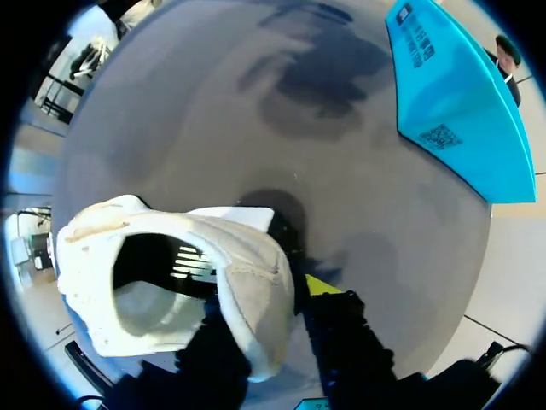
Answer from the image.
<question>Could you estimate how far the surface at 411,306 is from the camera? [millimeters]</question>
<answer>Around 171 mm.</answer>
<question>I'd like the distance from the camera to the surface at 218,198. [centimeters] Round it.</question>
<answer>Around 16 cm.</answer>
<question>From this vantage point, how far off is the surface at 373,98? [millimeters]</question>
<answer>Around 165 mm.</answer>
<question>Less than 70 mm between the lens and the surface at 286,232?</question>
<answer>No.</answer>
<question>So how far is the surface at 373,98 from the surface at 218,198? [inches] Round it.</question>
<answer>Around 8 in.</answer>
